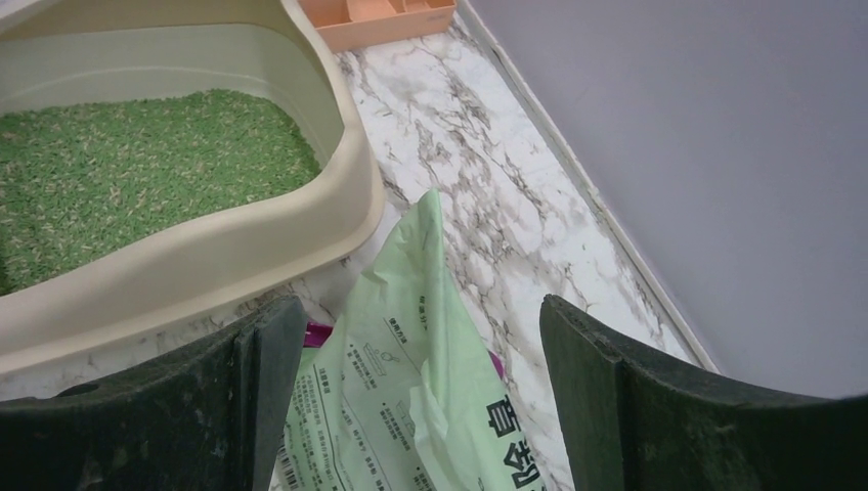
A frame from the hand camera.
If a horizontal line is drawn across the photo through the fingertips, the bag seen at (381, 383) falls below it.
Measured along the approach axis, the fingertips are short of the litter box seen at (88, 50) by 0.309 m.
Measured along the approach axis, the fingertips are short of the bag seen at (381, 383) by 0.040 m.
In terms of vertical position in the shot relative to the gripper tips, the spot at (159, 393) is further down.
